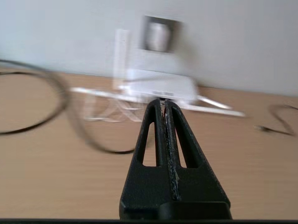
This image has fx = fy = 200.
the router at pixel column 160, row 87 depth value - 55.8 cm
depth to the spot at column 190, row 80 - 60.7 cm
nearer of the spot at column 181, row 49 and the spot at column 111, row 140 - the spot at column 111, row 140
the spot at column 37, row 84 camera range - 51.7 cm
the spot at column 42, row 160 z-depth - 36.8 cm
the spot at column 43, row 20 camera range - 49.3 cm
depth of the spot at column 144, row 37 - 53.5 cm
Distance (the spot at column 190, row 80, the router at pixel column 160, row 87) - 10.9 cm
